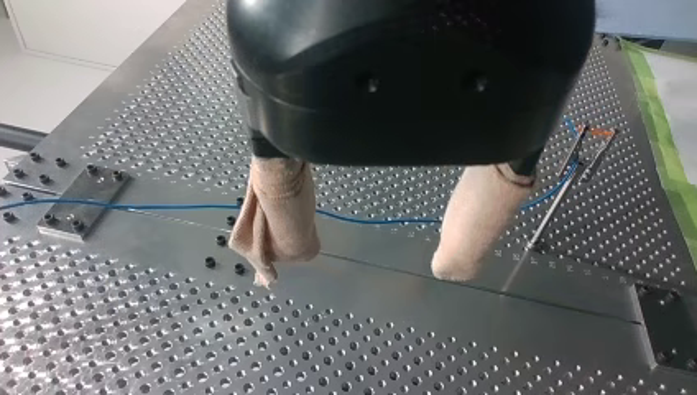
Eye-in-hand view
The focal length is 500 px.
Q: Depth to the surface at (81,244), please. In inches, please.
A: about 19.7 inches
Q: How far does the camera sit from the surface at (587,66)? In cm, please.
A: about 91.0 centimetres
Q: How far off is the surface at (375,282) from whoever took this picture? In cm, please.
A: about 51.4 centimetres
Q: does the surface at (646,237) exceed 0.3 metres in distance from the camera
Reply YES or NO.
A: YES
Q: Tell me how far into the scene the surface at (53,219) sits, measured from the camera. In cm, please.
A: about 50.8 centimetres
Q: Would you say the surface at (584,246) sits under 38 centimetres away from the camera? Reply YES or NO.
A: NO
